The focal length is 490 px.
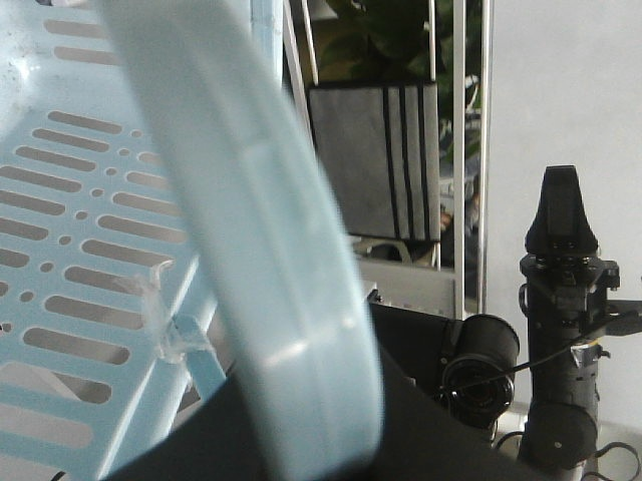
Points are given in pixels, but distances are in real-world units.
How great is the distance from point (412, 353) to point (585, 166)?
81.3 cm

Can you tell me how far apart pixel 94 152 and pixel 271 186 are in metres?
0.278

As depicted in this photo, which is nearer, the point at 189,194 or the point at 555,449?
the point at 189,194

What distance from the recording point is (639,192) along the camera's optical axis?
1050mm

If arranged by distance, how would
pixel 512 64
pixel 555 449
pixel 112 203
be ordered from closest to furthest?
pixel 112 203, pixel 555 449, pixel 512 64

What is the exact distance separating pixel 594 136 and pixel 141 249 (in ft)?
3.361

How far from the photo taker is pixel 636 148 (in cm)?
100.4

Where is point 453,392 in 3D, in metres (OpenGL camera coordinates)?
(0.126, -0.152, -0.434)

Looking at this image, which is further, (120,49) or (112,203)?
(112,203)

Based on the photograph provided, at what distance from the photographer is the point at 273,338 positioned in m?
0.062

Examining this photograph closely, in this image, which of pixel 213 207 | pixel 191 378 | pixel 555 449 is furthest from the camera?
pixel 555 449

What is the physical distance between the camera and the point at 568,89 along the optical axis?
915mm

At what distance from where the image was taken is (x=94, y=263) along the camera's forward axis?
0.860ft

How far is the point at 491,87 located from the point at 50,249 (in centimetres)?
89.6

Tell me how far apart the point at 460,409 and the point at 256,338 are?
427 millimetres

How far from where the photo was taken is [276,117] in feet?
0.225

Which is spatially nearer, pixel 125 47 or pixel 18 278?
pixel 125 47

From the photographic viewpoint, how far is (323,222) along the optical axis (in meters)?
0.067

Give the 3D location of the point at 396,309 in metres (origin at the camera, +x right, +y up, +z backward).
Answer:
(0.082, -0.085, -0.466)

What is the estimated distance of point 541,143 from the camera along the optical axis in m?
1.067

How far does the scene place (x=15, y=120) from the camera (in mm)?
318

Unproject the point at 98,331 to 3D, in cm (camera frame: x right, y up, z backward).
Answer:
(-10.0, -5.4, -23.7)

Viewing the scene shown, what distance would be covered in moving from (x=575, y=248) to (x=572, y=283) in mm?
35
